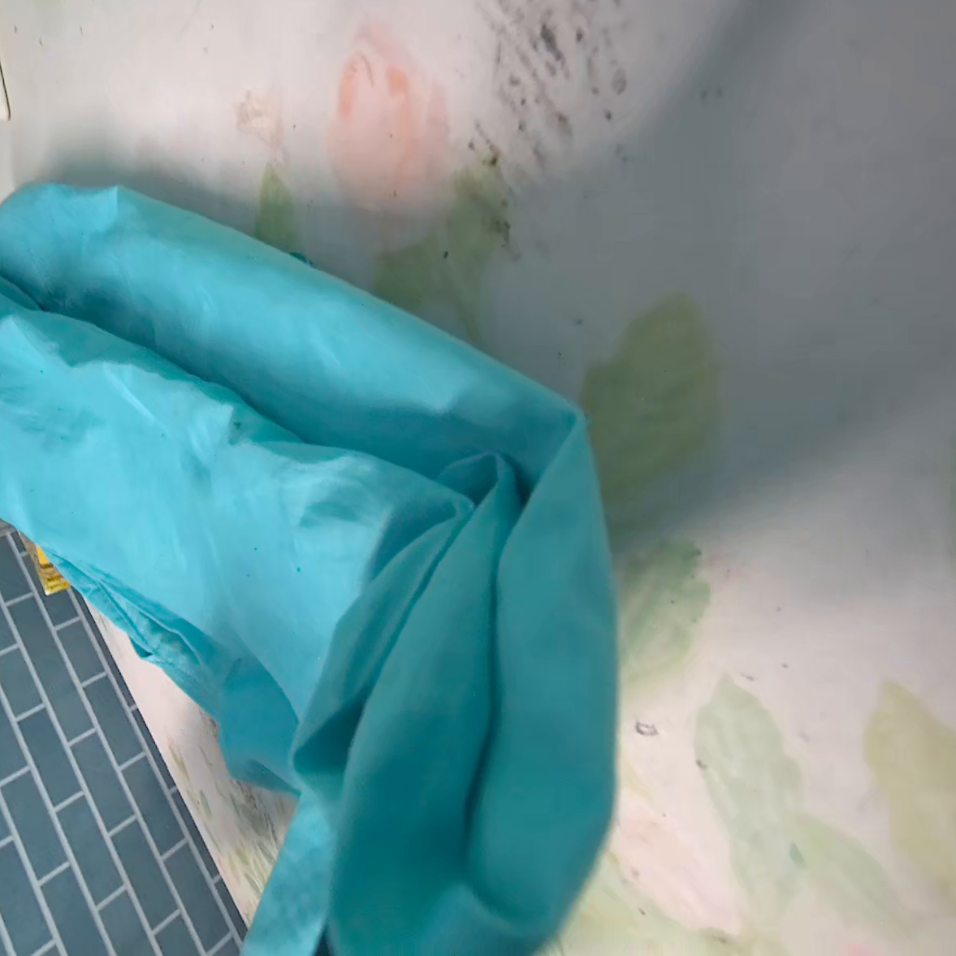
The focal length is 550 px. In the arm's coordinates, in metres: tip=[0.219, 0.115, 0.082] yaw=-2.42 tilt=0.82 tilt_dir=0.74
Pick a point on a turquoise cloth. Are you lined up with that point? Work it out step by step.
Turquoise cloth: at (304, 490)
Where the gripper would land if lowered straight down: (610, 602)
Error right in the picture ~ -0.072 m
Error up in the picture ~ 0.017 m
Picture right, in the arm's axes = (cos(yaw), sin(yaw)) = (cos(-2.42), sin(-2.42)) = (-0.751, -0.661)
Picture up, in the arm's axes = (-sin(yaw), cos(yaw)) = (0.661, -0.751)
Move = error right * picture right + error up * picture up = -0.072 * (-0.751, -0.661) + 0.017 * (0.661, -0.751) = (0.065, 0.035) m
Goal = tip + move = (0.219, 0.115) + (0.065, 0.035) = (0.284, 0.150) m
Distance to move = sqrt(0.065**2 + 0.035**2) = 0.074 m
Lined up (within 0.02 m)? 0.074 >= 0.02, so no
